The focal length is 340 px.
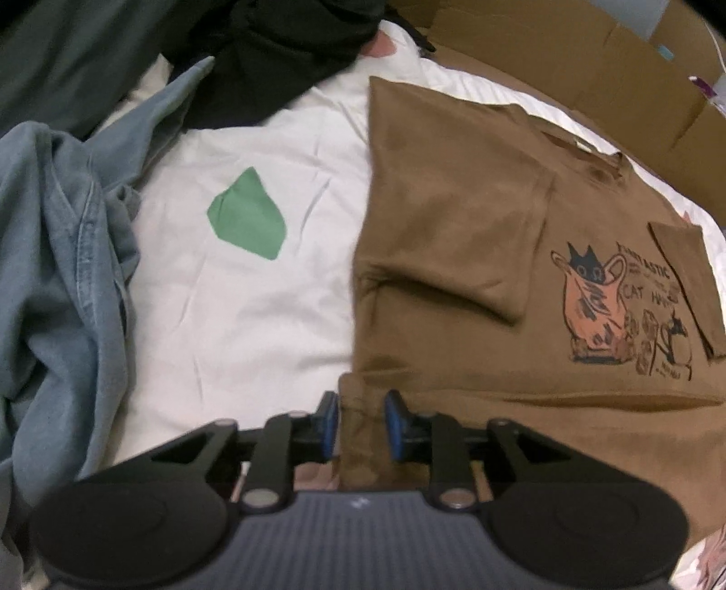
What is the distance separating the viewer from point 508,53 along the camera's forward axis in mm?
429

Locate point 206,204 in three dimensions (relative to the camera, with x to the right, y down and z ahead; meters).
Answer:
(-0.112, -0.084, 0.221)

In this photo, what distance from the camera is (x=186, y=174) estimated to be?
0.770ft

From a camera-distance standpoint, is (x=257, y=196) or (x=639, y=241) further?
(x=639, y=241)

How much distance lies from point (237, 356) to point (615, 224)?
1.248 feet

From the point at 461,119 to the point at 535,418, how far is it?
10.66 inches

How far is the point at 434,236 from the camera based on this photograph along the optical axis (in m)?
0.225

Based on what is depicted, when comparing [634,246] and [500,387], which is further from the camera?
[634,246]

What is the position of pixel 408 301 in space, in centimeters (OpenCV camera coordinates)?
(3.0, -1.1, 21.0)

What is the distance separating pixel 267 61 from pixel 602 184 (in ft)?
1.261

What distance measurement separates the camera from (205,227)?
21.3 centimetres

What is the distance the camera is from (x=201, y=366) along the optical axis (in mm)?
180

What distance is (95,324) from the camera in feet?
0.480

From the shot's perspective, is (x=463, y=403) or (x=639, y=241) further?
(x=639, y=241)

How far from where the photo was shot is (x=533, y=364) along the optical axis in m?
0.208

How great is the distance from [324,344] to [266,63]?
0.889ft

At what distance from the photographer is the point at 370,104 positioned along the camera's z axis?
26.7cm

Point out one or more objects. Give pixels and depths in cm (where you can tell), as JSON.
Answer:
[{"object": "brown T-shirt", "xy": [454, 227], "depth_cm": 23.2}, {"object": "blue denim garment", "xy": [59, 254]}, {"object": "white bedsheet", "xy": [254, 309], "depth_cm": 19.4}]
